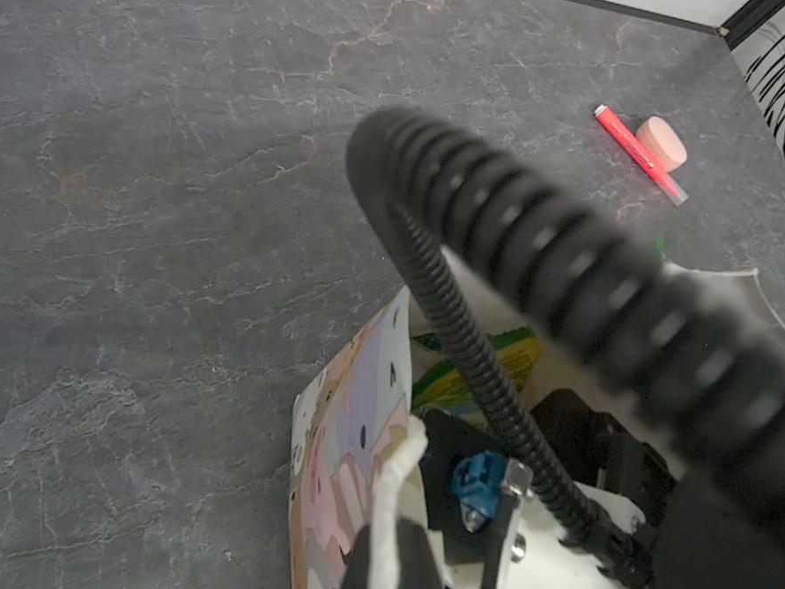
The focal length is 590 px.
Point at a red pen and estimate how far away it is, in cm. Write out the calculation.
Location: (606, 116)
Edge pixels: (597, 107), (682, 201)
Apparent size = √((682 − 597)² + (201 − 107)²) = 127 px
Physical size ≈ 13.4 cm
Depth = focal length × physical size / apparent size = 590 × 13.4 / 127 = 62.3 cm
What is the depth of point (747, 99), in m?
0.819
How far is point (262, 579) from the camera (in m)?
0.344
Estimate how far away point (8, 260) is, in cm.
36.5
